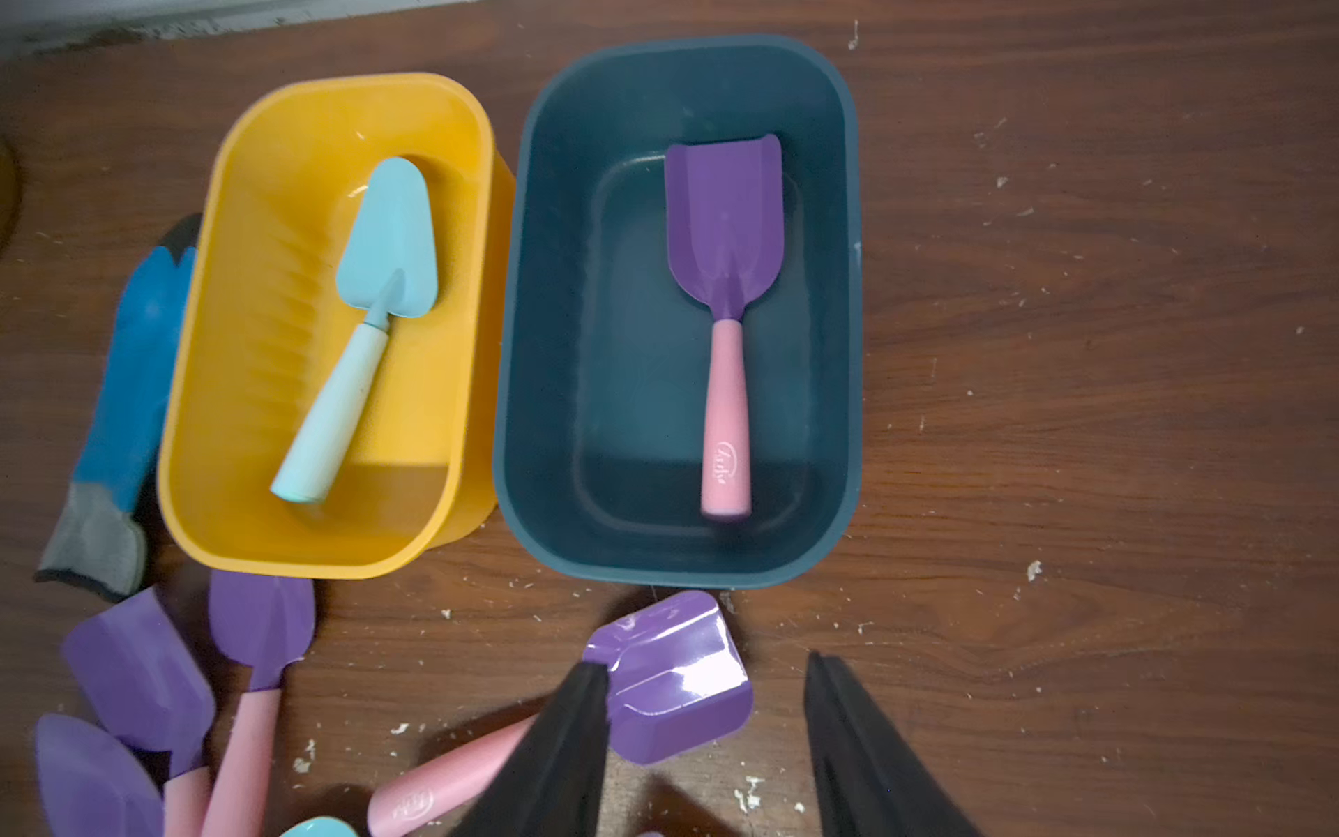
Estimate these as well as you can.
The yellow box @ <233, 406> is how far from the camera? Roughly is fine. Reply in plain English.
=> The yellow box @ <233, 406> sits about 26 centimetres away.
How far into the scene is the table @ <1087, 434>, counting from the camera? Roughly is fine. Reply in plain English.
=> 25 centimetres from the camera.
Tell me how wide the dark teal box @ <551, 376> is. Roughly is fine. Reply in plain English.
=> Around 17 centimetres, I'd say.
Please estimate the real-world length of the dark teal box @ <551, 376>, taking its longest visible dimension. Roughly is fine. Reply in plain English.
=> Around 25 centimetres long.
